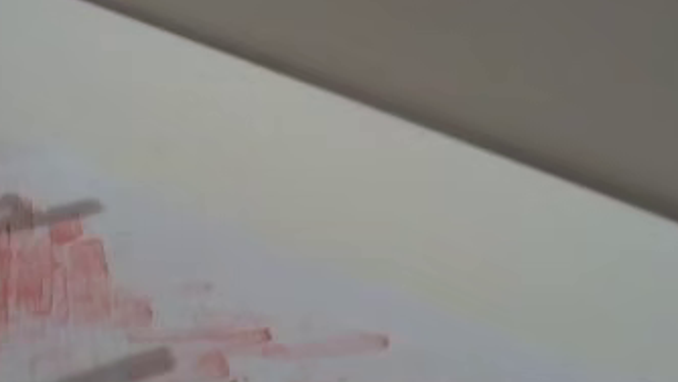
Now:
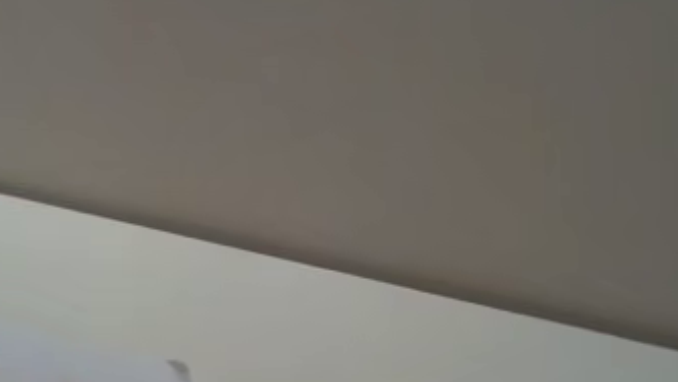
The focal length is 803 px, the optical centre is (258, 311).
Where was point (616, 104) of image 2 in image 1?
out of view
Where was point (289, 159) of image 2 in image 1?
out of view
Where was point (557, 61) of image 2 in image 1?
out of view
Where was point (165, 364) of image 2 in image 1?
out of view
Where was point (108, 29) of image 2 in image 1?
out of view
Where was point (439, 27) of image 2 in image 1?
out of view
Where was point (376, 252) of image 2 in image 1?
out of view
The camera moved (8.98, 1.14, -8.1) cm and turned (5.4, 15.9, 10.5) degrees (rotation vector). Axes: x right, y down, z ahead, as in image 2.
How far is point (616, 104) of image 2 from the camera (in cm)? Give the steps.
Match in image 1: out of view, so can't triangulate
Depth ≈ 32.9 cm
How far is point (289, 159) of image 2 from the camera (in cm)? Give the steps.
Match in image 1: out of view, so can't triangulate
Depth ≈ 39.1 cm
